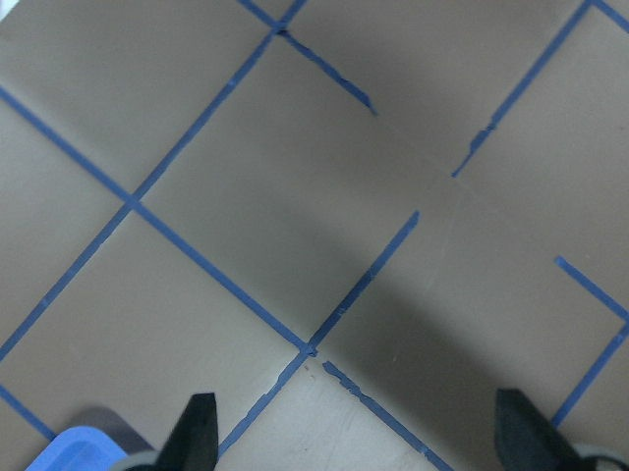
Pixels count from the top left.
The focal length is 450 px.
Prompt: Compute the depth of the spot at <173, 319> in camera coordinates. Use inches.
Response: Its depth is about 18.7 inches.

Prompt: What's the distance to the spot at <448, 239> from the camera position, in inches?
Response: Its depth is about 18.5 inches.

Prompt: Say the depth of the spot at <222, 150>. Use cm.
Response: Approximately 48.2 centimetres.

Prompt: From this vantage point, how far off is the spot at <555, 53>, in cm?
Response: Looks like 47.7 centimetres.

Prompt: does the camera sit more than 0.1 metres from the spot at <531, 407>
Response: yep

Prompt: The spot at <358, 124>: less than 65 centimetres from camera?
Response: yep

